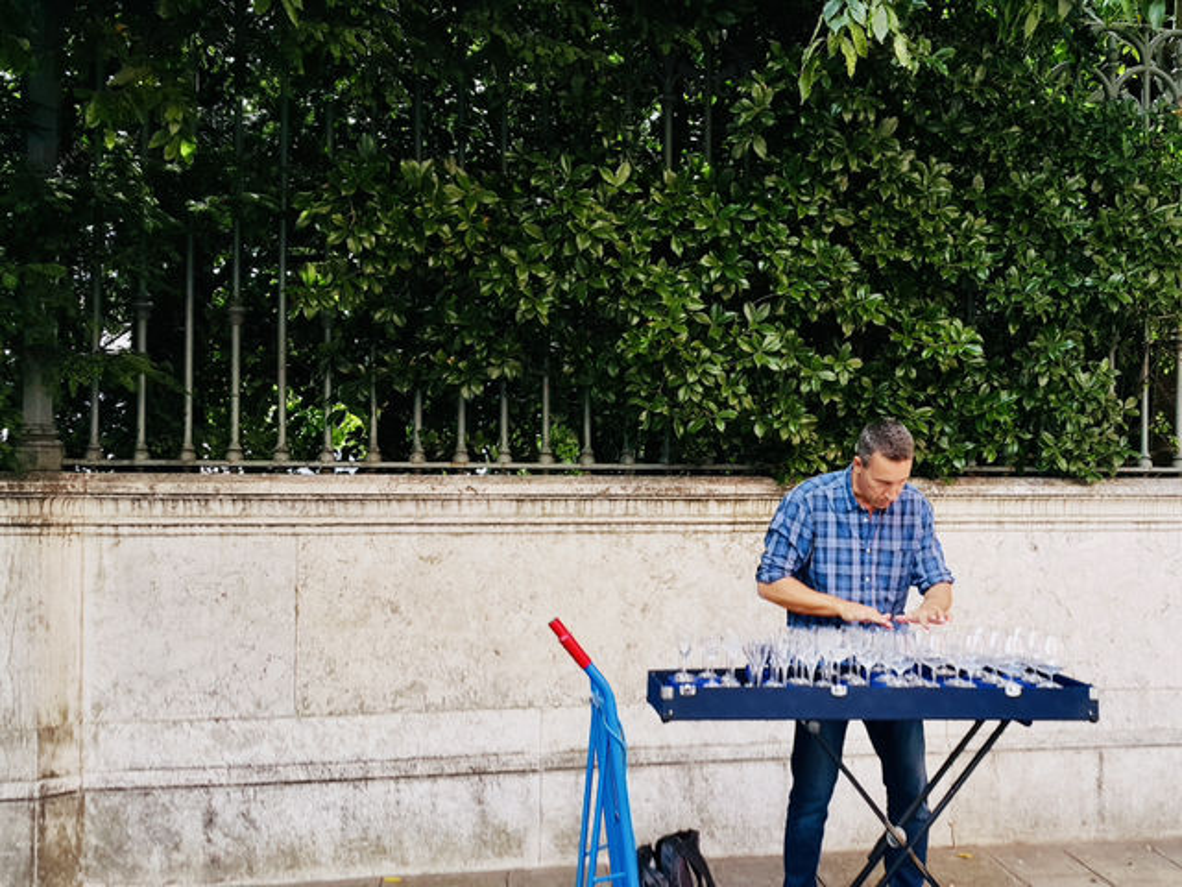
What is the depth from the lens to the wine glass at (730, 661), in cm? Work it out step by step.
Opposite edges: (730, 635), (730, 687)
True size across the line of sight: about 17.5 cm
Size in pixels = 687 - 635 = 52 px
Focal length: about 1060 px
Distance = focal length * true size / size in pixels = 1060 * 17.5 / 52 = 356.7 cm
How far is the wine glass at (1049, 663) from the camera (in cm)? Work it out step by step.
Opposite edges: (1046, 635), (1048, 687)
True size across the line of sight: about 17.7 cm
Size in pixels = sqrt((1048 - 1046)^2 + (687 - 635)^2) = 52 px
Distance = focal length * true size / size in pixels = 1060 * 17.7 / 52 = 360.8 cm
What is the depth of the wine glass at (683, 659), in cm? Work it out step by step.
Opposite edges: (685, 639), (682, 684)
True size across the line of sight: about 14.6 cm
Size in pixels = sqrt((685 - 682)^2 + (684 - 639)^2) = 45 px
Distance = focal length * true size / size in pixels = 1060 * 14.6 / 45 = 343.9 cm
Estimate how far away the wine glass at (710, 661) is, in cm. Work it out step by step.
Opposite edges: (710, 637), (710, 687)
True size across the line of sight: about 17.0 cm
Size in pixels = 687 - 637 = 50 px
Distance = focal length * true size / size in pixels = 1060 * 17.0 / 50 = 360.4 cm
